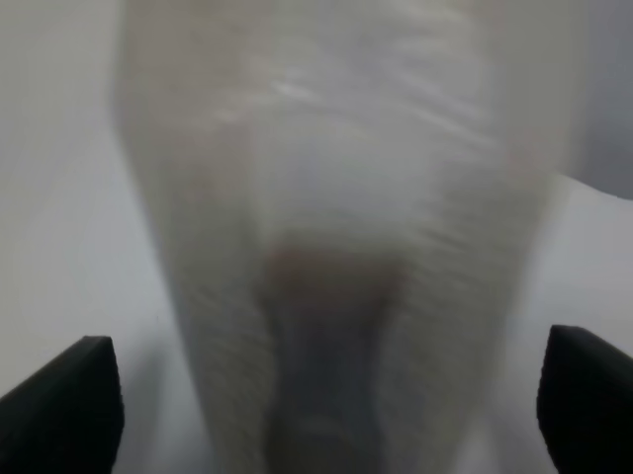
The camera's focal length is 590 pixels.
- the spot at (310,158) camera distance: 218 millimetres.
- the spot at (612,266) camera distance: 178 millimetres.
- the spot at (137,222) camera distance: 188 millimetres.
